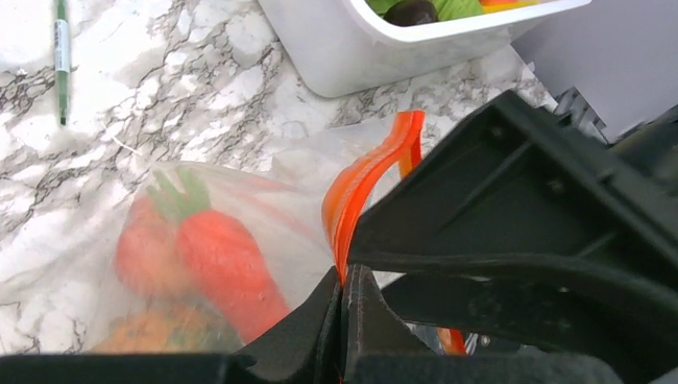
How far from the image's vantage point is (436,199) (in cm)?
16.5

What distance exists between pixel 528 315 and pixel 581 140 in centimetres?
8.3

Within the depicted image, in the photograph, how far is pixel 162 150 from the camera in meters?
0.396

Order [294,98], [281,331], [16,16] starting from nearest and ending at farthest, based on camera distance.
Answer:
[281,331]
[16,16]
[294,98]

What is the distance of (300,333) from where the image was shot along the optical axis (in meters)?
0.088

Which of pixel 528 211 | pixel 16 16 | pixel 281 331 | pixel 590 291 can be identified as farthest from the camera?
pixel 16 16

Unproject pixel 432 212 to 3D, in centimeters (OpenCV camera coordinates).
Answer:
(3.4, 0.7, 16.3)

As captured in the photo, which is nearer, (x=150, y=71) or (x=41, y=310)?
(x=41, y=310)

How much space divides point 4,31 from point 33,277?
19.6 cm

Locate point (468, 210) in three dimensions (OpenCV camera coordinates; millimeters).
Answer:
(46, 7, 158)

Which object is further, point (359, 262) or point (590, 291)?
point (359, 262)

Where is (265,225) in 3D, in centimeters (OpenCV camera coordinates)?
(-6.7, 3.2, 42.1)

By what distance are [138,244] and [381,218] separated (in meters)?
0.255

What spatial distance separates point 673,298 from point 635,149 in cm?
7.0

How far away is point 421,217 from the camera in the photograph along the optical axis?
164 mm

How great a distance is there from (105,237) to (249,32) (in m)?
0.253

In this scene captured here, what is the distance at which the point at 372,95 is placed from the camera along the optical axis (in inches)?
21.07

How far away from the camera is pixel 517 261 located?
0.135 meters

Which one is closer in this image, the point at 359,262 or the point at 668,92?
the point at 359,262

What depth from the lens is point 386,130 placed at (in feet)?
1.721

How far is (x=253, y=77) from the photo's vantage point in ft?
1.530

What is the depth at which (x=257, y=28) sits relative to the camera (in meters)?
0.491

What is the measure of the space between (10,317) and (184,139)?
184 millimetres
